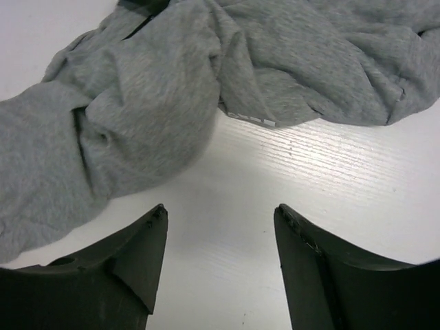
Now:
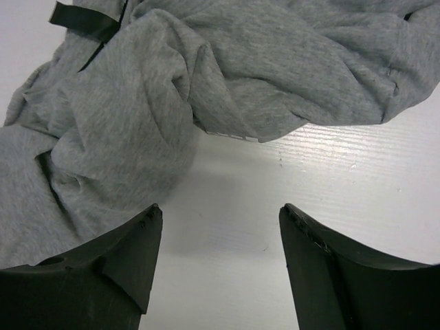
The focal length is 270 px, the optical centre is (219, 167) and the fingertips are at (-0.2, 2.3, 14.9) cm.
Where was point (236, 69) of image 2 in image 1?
[264, 58]
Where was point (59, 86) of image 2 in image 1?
[106, 48]
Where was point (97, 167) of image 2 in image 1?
[129, 124]
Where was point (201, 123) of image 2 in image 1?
[225, 104]
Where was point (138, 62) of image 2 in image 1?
[182, 35]
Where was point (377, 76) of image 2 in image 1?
[388, 81]
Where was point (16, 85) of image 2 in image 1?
[58, 48]
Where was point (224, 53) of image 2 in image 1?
[255, 42]
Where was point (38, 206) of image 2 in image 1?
[62, 158]
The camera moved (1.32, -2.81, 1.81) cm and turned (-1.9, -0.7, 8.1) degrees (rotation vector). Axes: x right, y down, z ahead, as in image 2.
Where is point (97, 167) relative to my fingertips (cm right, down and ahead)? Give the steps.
Same point in image 1: (129, 124)
Lens distortion: small
Without the rotation = (129, 124) rotated by (1.9, 0.7, -8.1) degrees = (126, 128)
Disparity in y = 128 − 167 = -39 px
Pixels from centre = 128 − 167 = -39 px
Depth = (focal length × move down − pixels from centre × move ahead) / disparity = (270 × (-2.81) − (-39) × 1.81) / (-39) = (-758.7 − (-70.59)) / (-39) = -688.11 / (-39) = 17.6 cm
Right of the camera = (x − centre x) × depth / focal length = (97 − 219) × 17.6 / 270 = -8.0 cm
Down from the camera = (y − centre y) × depth / focal length = (167 − 167) × 17.6 / 270 = 0.0 cm
From the fingertips = (right, down, depth) − fingertips = (-8.0, 0.0, 17.6) − (-0.2, 2.3, 14.9) = (-7.8, -2.3, 2.7) cm
Between the fingers? no
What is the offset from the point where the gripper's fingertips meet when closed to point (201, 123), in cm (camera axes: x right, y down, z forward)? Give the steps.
Same point in image 1: (225, 104)
Lens distortion: small
Without the rotation = (225, 104) rotated by (1.9, 0.7, -8.1) degrees = (219, 94)
Disparity in y = 94 − 123 = -29 px
Pixels from centre = 94 − 167 = -73 px
Depth = (focal length × move down − pixels from centre × move ahead) / disparity = (270 × (-2.81) − (-73) × 1.81) / (-29) = (-758.7 − (-132.13)) / (-29) = -626.57 / (-29) = 21.6 cm
Right of the camera = (x − centre x) × depth / focal length = (201 − 219) × 21.6 / 270 = -1.4 cm
Down from the camera = (y − centre y) × depth / focal length = (123 − 167) × 21.6 / 270 = -3.5 cm
From the fingertips = (right, down, depth) − fingertips = (-1.4, -3.5, 21.6) − (-0.2, 2.3, 14.9) = (-1.2, -5.8, 6.7) cm
Between the fingers? no
